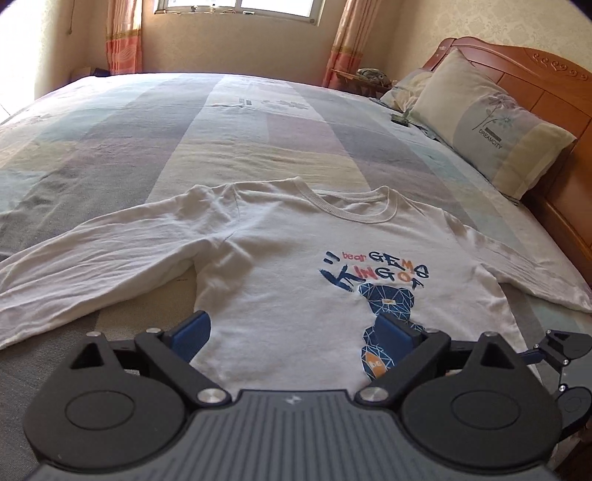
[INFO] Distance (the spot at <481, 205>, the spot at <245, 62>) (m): 2.161
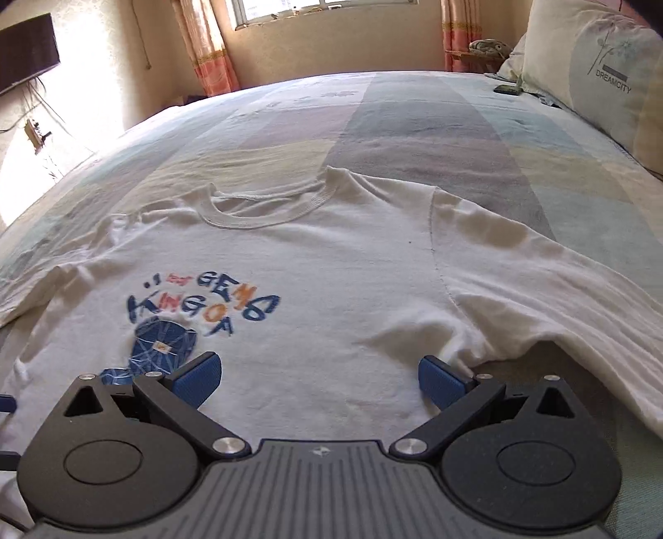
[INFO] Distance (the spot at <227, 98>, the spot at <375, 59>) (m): 1.291
